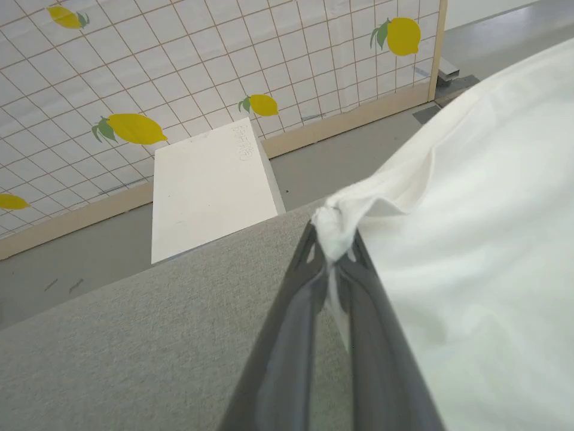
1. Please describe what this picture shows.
A dark gripper is pinching a white cloth above a grey surface, with a white box-like object and a grid-patterned panel printed with yellow lemons behind it.
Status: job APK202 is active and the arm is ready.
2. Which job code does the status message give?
APK202
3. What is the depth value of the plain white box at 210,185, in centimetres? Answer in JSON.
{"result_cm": 57.9}
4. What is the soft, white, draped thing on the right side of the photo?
A white cloth
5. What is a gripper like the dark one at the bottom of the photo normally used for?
It is used to grasp, hold and move objects.
